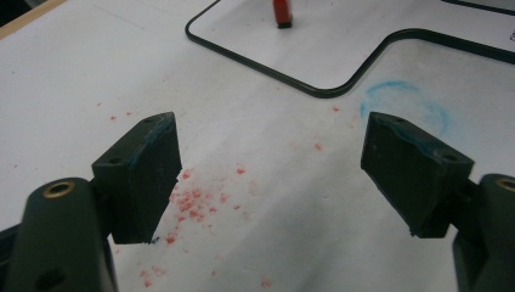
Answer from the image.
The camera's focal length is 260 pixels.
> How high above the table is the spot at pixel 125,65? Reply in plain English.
Its height is 0.0 centimeters.
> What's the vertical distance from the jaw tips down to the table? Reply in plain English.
The tips are 4.2 centimeters up.
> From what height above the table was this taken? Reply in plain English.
The camera is at 13.0 centimeters.
